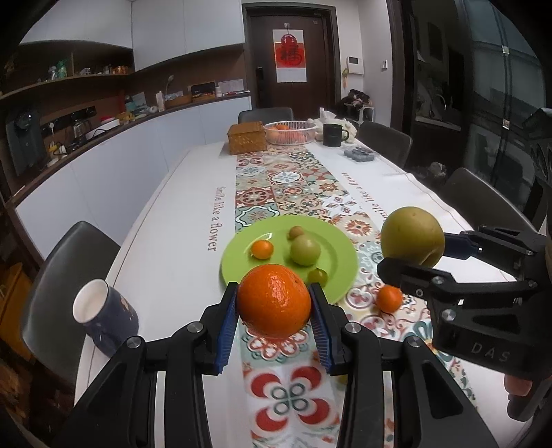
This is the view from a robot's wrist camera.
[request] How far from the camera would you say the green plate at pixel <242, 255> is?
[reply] 35.3 cm
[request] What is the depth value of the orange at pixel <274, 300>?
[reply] 9.1 cm
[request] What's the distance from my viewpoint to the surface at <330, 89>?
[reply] 190.9 cm
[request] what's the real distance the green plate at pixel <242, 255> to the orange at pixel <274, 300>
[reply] 26.8 cm
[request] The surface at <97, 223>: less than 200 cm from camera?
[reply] yes
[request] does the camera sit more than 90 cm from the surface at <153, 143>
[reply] yes
